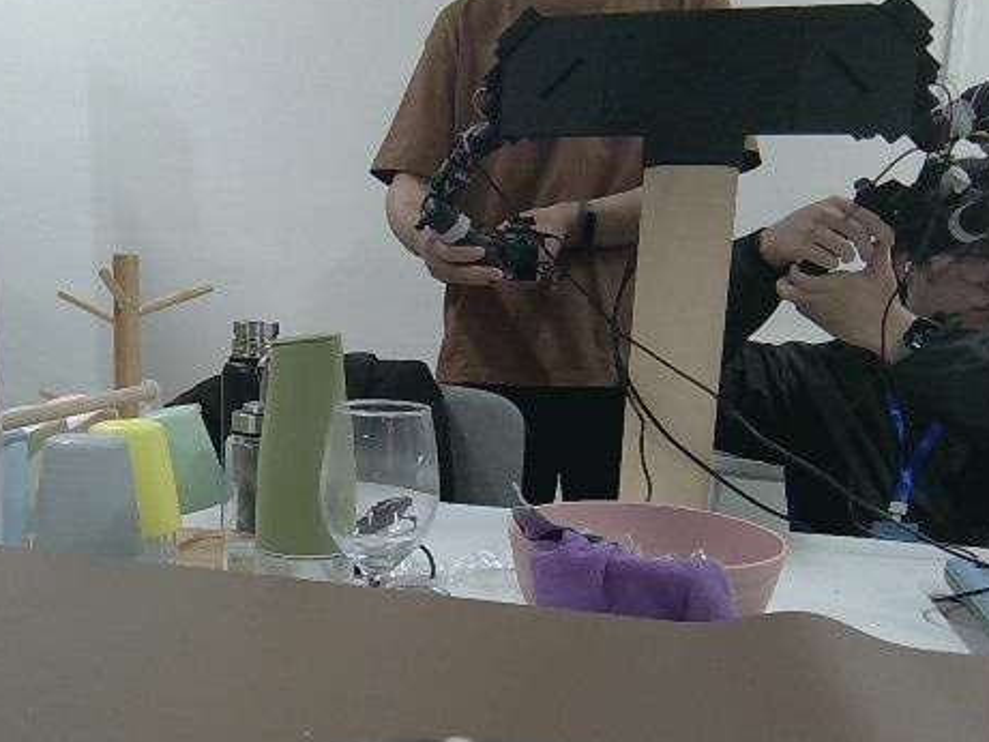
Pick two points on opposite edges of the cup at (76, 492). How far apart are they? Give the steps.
Real size ~ 6.3 cm
Endpoints: (37, 490), (133, 497)
Size in the image = sqrt((133 - 37)**2 + (497 - 490)**2) = 96 px
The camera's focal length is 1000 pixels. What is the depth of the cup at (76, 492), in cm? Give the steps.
Depth = focal length * real size / size in the image = 1000 * 6.3 / 96 = 65.6 cm
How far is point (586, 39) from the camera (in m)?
1.03
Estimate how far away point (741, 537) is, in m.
0.76
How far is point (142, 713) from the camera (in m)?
0.39
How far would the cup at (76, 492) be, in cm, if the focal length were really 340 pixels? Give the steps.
Depth = focal length * real size / size in the image = 340 * 6.3 / 96 = 22.3 cm
